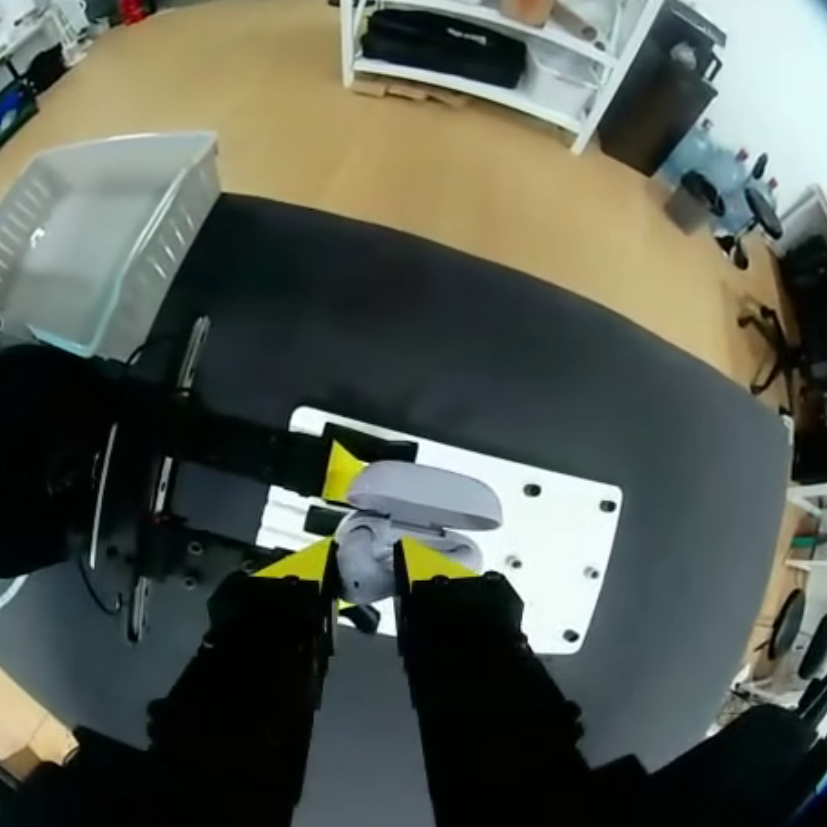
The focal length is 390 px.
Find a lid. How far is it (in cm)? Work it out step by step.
Location: (427, 497)
Edge pixels: (352, 484), (499, 509)
Size in pixels = √((499 - 352)² + (509 - 484)²) = 149 px
Real size ≈ 4.5 cm
Depth = focal length × real size / size in pixels = 390 × 4.5 / 149 = 11.8 cm
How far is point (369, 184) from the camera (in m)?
1.25
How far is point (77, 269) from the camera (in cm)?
33.2
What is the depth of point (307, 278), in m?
0.33
